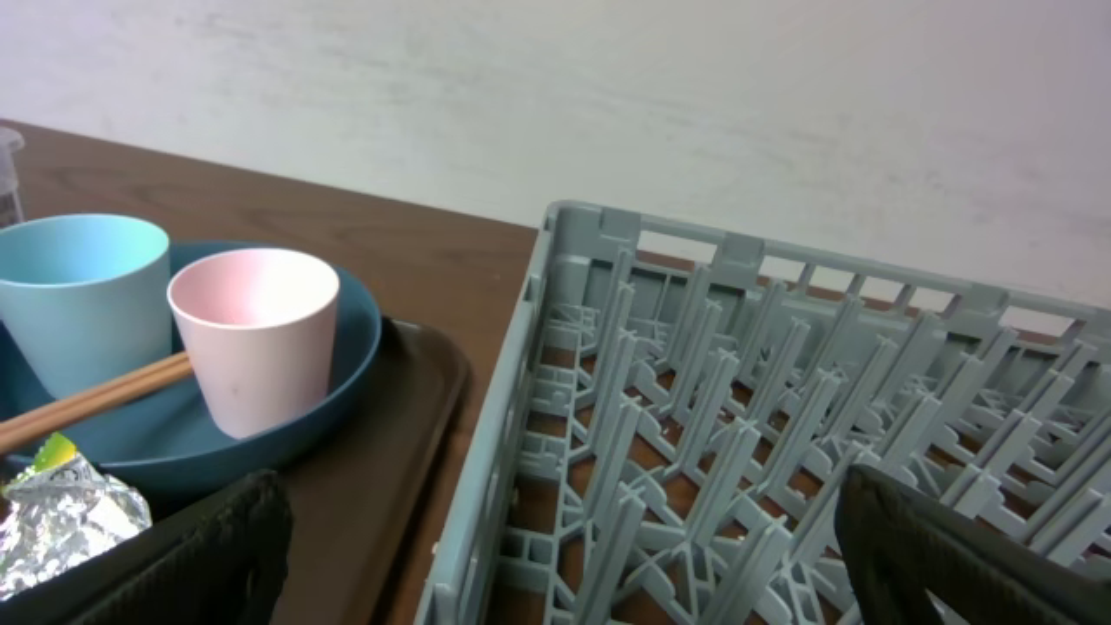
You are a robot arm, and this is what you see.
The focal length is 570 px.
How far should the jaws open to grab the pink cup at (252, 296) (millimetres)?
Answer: 68 millimetres.
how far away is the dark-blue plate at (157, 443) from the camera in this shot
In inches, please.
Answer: 11.1 inches.
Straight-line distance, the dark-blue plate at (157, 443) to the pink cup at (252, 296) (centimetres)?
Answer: 8.7 centimetres.
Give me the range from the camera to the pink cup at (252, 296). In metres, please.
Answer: 0.302 metres.
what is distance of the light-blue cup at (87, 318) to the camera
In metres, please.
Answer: 0.256 metres.
